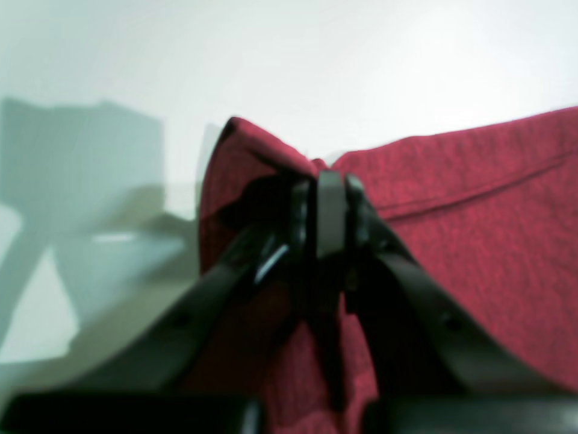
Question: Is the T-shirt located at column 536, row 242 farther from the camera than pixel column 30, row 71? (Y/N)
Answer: Y.

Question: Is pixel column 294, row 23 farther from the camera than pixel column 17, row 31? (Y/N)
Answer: Y.

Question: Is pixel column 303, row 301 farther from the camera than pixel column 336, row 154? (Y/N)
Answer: N.

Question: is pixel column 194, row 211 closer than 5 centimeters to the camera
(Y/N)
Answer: N.

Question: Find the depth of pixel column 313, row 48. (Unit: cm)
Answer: Around 14.5 centimeters.

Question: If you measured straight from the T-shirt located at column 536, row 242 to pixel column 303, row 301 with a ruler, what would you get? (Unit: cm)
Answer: Around 13.5 centimeters.

